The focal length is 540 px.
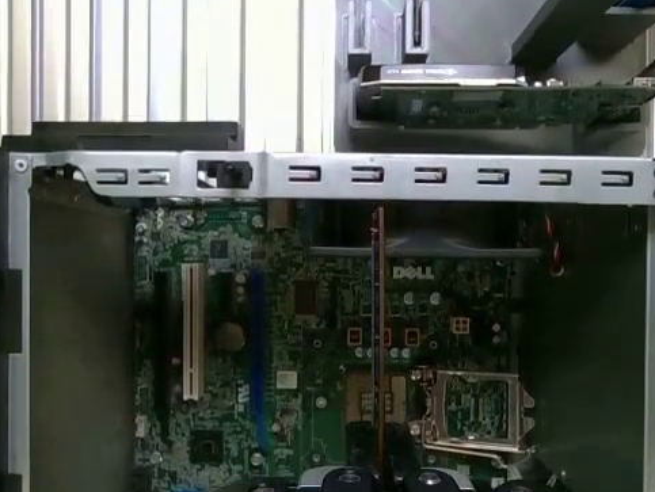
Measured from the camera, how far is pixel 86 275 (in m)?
0.30

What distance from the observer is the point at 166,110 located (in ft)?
1.20

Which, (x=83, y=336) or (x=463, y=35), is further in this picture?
(x=463, y=35)

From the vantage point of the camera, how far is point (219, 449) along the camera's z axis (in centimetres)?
34.4

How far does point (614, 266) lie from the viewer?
227mm

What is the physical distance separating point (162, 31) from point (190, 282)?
0.561ft

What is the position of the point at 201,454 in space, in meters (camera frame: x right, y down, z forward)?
(-0.082, 0.136, 0.344)

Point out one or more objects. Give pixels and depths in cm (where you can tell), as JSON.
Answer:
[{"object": "processor socket", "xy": [475, 403], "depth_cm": 34.0}, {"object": "ram", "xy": [377, 311]}]

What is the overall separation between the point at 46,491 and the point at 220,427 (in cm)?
11.4

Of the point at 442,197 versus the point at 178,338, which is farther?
the point at 178,338

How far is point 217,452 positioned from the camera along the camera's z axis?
13.53 inches

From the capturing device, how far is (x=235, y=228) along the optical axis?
0.35 metres

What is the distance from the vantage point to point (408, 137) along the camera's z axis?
13.99 inches

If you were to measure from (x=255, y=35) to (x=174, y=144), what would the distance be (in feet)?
0.56

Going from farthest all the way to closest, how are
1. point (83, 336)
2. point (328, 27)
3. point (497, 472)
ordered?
point (328, 27) > point (497, 472) > point (83, 336)

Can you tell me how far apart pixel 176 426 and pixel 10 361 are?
6.58 inches

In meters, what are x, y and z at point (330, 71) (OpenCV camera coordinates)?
(0.002, -0.116, 0.362)

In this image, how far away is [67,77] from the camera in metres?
0.37
